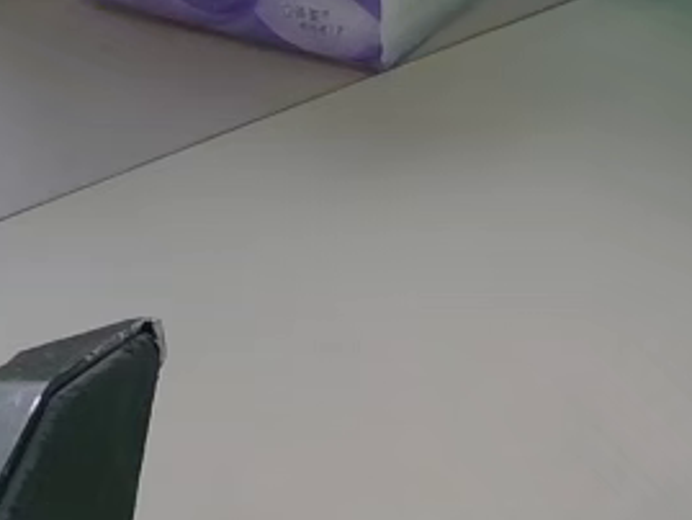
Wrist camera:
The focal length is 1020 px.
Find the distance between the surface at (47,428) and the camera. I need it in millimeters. The camera is separated from the surface at (47,428) by 75 millimeters.
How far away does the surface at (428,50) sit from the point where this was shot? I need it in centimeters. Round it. Along the camera's viewing axis, the surface at (428,50) is 30 centimeters out.
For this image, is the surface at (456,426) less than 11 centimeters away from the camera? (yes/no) no
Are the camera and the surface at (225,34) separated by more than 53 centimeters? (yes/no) no
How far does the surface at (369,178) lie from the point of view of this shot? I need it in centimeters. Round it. The distance between the lens and the surface at (369,178) is 26 centimeters.
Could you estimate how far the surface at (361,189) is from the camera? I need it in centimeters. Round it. The surface at (361,189) appears at a camera distance of 26 centimeters.
